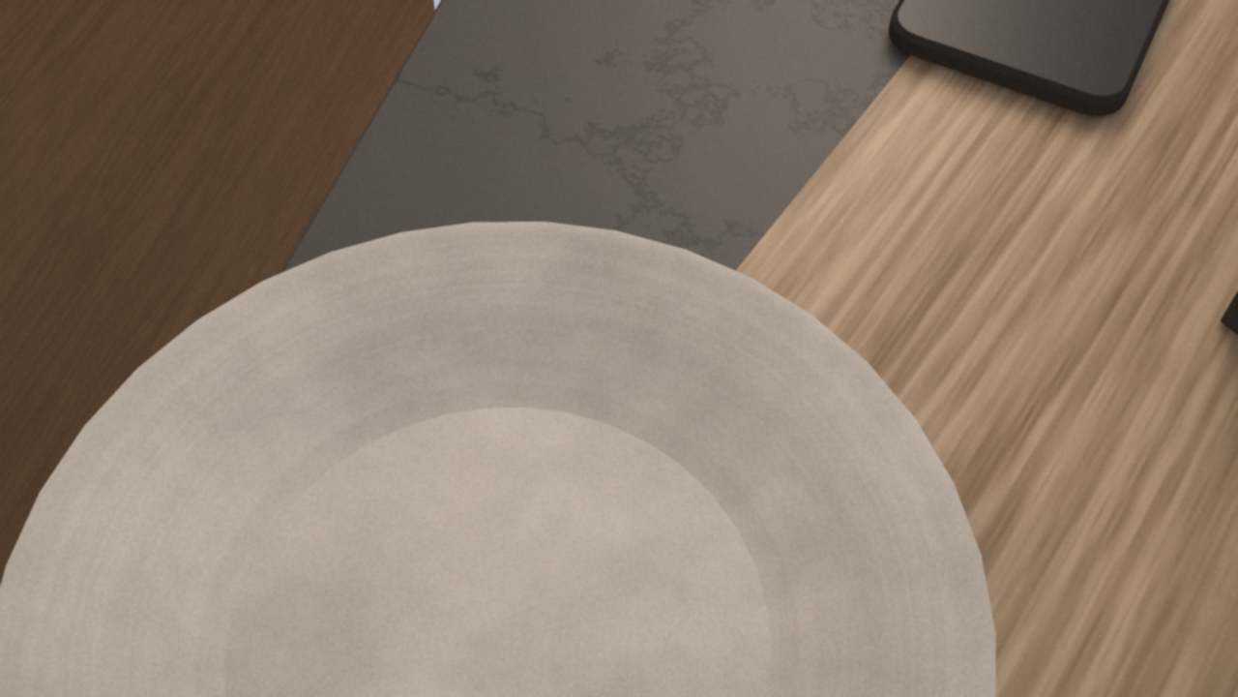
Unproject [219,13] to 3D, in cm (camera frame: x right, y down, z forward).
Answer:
(-21.2, -17.8, 74.4)

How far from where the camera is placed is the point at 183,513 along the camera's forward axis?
0.34 metres

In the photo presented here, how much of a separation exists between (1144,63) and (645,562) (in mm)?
241

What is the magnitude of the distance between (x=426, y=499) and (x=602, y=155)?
0.13 m

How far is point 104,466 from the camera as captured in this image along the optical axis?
334 millimetres

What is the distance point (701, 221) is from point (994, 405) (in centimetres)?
9.9

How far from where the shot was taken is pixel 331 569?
336 millimetres

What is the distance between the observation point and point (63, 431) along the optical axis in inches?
27.60

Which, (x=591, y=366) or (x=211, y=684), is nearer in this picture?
(x=211, y=684)

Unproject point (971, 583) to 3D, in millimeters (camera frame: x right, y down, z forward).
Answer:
(79, 53, 315)

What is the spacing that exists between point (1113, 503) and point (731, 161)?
14.8 centimetres

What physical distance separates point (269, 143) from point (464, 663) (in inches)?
22.81

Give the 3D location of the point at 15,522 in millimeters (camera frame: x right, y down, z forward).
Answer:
(-293, 84, 681)

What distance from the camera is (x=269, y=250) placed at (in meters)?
0.88

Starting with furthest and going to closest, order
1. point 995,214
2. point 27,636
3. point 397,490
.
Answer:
point 995,214 → point 397,490 → point 27,636

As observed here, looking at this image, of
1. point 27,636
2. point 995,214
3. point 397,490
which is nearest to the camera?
point 27,636

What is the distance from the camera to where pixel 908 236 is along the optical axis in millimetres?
403

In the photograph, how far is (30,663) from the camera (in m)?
0.30

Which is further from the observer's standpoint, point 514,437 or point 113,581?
point 514,437

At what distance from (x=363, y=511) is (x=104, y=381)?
434mm

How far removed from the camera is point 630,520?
0.34 m

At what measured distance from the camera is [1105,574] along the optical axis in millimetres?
341
